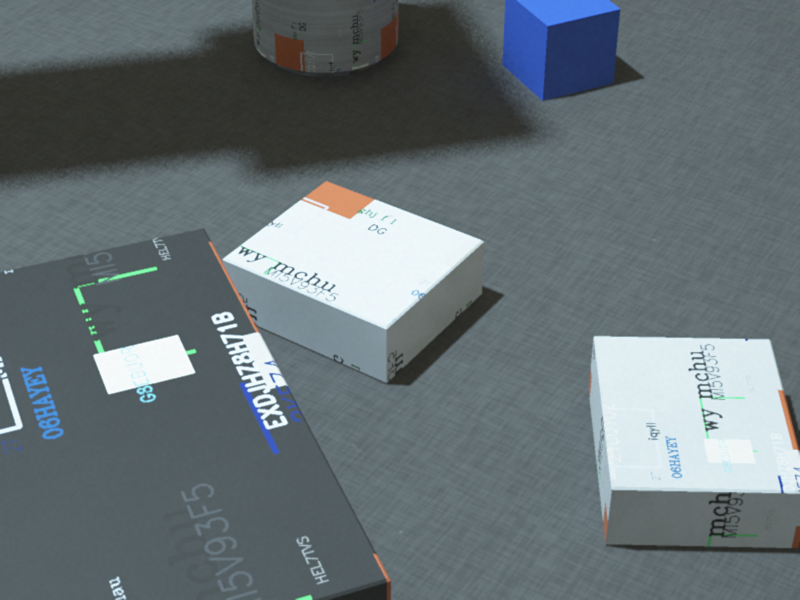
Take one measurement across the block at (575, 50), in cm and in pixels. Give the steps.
True span ≈ 6.0 cm
Opposite edges: (503, 50), (615, 50)
Apparent span = 615 - 503 = 112 px
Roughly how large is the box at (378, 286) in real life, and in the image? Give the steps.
True span ≈ 9.1 cm
Opposite edges: (257, 233), (452, 319)
Apparent span = √((452 - 257)² + (319 - 233)²) = 213 px
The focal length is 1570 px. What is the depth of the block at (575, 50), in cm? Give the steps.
Distance from the camera = focal length · true span / apparent span = 1570 · 6.0 / 112 = 84.1 cm
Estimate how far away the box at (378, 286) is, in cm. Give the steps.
Distance from the camera = focal length · true span / apparent span = 1570 · 9.1 / 213 = 67.1 cm
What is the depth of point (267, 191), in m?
0.75
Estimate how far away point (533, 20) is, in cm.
80.5
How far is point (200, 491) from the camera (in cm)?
49.8
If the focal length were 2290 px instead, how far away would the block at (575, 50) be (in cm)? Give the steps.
Distance from the camera = focal length · true span / apparent span = 2290 · 6.0 / 112 = 122.7 cm
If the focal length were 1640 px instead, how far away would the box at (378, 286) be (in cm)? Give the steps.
Distance from the camera = focal length · true span / apparent span = 1640 · 9.1 / 213 = 70.1 cm
